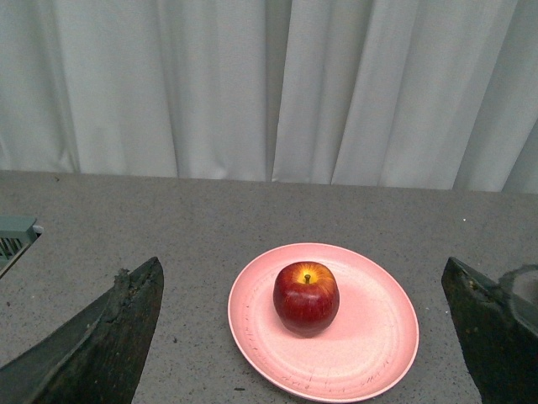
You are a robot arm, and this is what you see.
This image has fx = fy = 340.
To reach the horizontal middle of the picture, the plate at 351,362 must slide left.
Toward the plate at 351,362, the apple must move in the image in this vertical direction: down.
